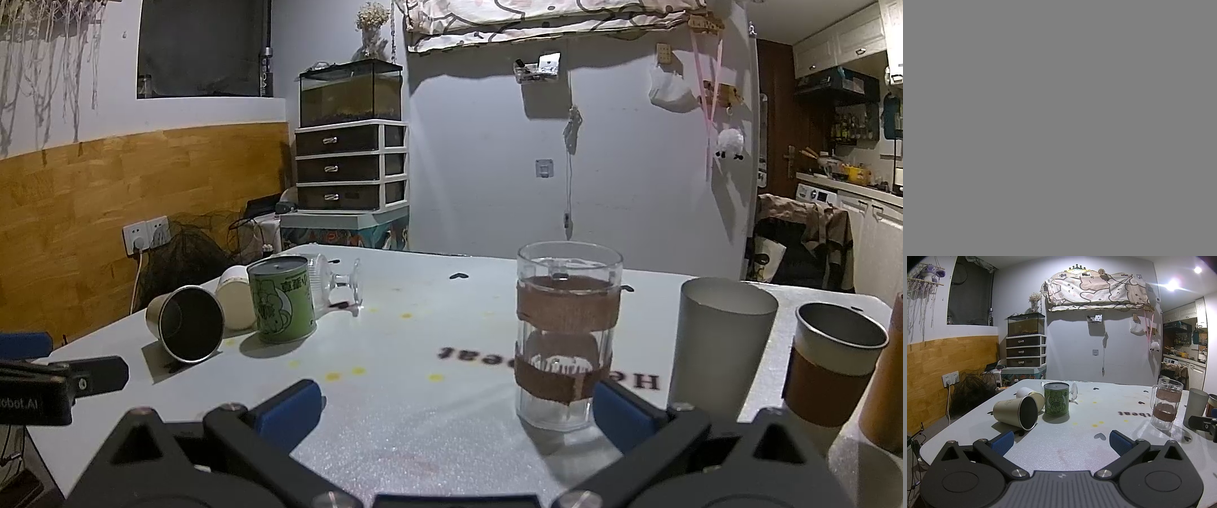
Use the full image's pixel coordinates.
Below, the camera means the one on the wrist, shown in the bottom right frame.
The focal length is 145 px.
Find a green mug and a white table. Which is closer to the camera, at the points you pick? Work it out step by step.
Green mug: at (1056, 399), depth ≈ 39.2 cm
White table: at (1062, 449), depth ≈ 27.9 cm
Compare the depths: 27.9 < 39.2
Closer to the camera: white table
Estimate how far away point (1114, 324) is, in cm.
112.0
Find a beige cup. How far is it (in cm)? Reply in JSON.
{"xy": [1014, 414], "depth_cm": 30.9}
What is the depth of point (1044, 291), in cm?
110.7
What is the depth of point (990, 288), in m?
1.160
